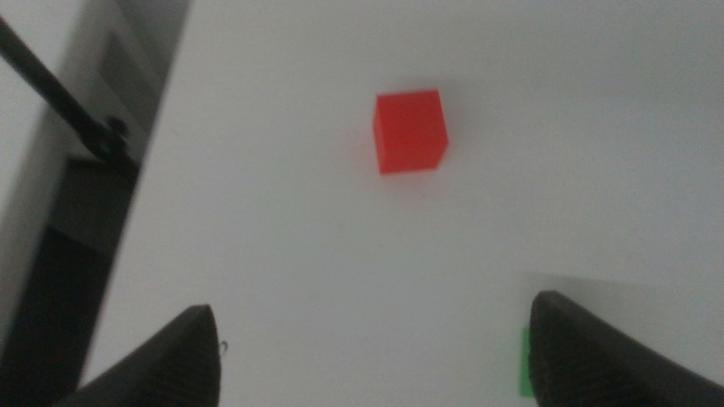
[request] How far does the hand need to go straight ahead to be even with the red cube?
a: 11 inches
b: 89 inches
c: 22 inches
d: 44 inches
[reply] a
[request] Say whether the arm needs to shift left or right to align with the red cube.
a: left
b: right
[reply] b
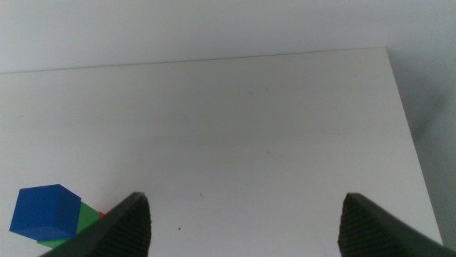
[request] How far does the hand need to go straight ahead to be even with the blue cube?
a: 8 inches
b: 12 inches
[reply] a
[request] Say whether the arm needs to shift left or right to align with the blue cube.
a: left
b: right
[reply] a
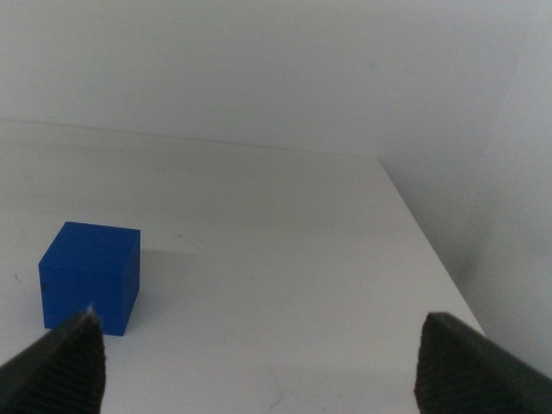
[request] How far does the hand need to go straight ahead to be even with the blue cube at x=90, y=277?
a: 14 inches
b: 3 inches
c: 7 inches
d: 29 inches
[reply] c
[request] Say whether the arm needs to shift left or right to align with the blue cube at x=90, y=277.
a: right
b: left
[reply] b
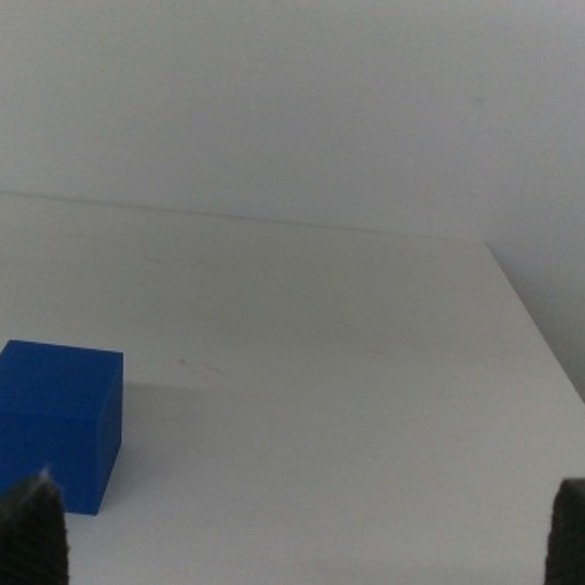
[request] How far does the hand need to go straight ahead to be even with the blue cube at x=46, y=425?
a: 10 inches
b: 7 inches
c: 15 inches
d: 5 inches
[reply] b
[request] Say whether the arm needs to shift left or right to align with the blue cube at x=46, y=425.
a: left
b: right
[reply] a
